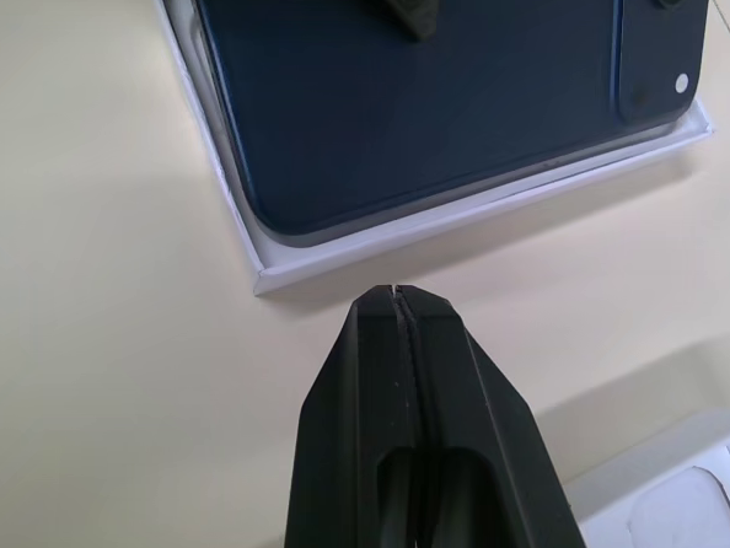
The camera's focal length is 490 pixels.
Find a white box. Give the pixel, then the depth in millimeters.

(456, 219), 152 mm

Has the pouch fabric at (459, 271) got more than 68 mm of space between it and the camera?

No pouch fabric in this image

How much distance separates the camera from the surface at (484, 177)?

155 mm

